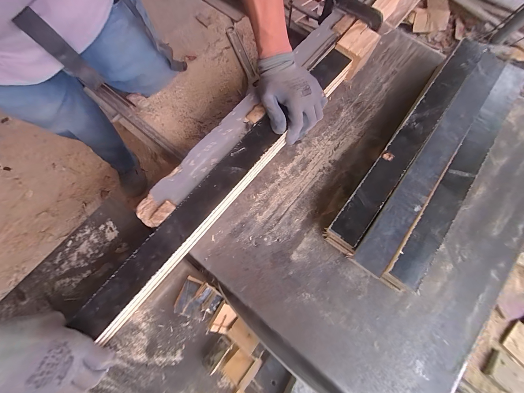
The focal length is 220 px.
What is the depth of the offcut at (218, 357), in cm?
34.6
